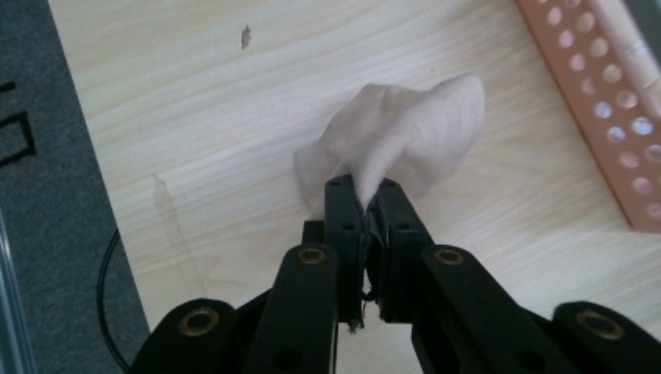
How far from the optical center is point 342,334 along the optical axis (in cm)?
19.1

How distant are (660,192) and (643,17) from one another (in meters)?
0.090

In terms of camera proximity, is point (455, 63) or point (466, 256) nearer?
point (466, 256)

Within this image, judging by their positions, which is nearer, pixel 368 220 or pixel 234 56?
pixel 368 220

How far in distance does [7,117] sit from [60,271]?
0.436 meters

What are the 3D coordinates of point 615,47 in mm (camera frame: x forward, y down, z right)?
(165, -69, 139)

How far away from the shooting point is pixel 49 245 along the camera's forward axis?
0.854 meters

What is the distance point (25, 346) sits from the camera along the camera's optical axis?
821 mm

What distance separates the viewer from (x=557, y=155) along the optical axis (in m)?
0.205

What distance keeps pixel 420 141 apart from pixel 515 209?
0.114m

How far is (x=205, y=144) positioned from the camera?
20.7cm

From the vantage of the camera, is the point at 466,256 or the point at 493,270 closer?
the point at 466,256

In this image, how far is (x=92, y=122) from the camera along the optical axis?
0.209m

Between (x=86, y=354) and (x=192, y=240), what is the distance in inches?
35.61

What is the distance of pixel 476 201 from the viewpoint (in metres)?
0.202

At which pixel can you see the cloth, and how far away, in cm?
(398, 141), 11.9 cm

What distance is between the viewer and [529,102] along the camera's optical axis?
21.0cm

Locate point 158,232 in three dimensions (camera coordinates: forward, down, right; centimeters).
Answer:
(20.0, 2.7, -10.2)
